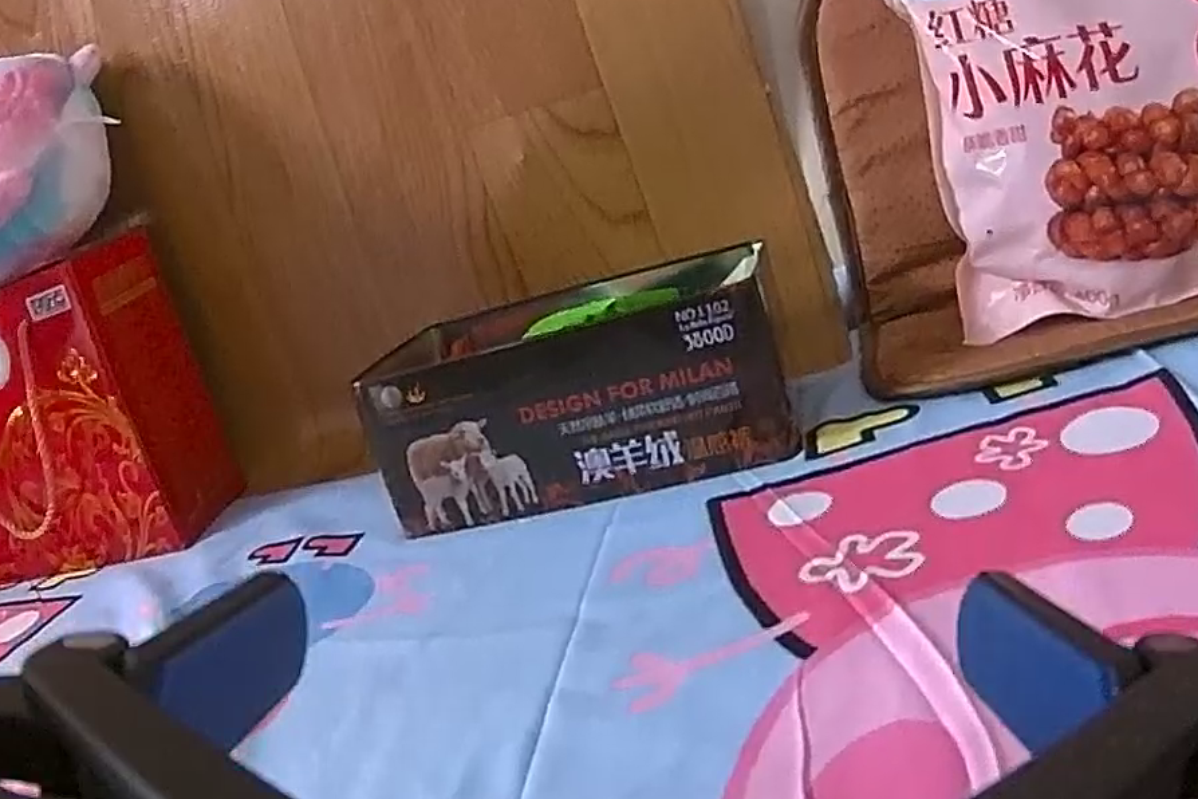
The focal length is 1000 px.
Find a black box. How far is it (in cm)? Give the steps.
Position in the image: (641, 382)
Edges: (370, 445), (776, 349)
Apparent size = √((776 - 370)² + (445 - 349)²) = 417 px
Actual size ≈ 20.1 cm
Distance from the camera = focal length × actual size / apparent size = 1000 × 20.1 / 417 = 48.2 cm
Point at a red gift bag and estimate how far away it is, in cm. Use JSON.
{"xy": [98, 460], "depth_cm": 56.7}
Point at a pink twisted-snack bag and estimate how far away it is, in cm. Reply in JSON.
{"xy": [1118, 164], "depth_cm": 43.6}
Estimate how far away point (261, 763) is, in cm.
32.0
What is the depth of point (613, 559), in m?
0.40
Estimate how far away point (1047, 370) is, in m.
0.43
